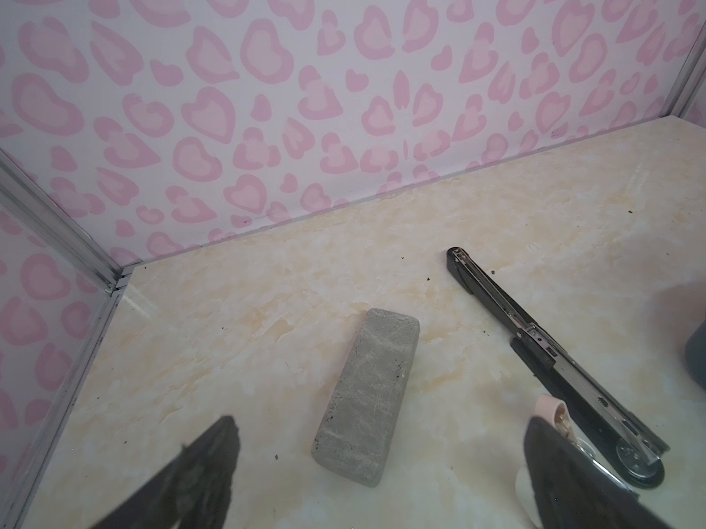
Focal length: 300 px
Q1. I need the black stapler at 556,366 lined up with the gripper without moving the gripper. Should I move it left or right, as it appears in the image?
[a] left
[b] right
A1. [a]

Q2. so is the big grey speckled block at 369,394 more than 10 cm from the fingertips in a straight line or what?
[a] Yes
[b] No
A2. [a]

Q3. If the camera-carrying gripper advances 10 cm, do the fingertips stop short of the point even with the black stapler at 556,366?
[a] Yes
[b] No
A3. [a]

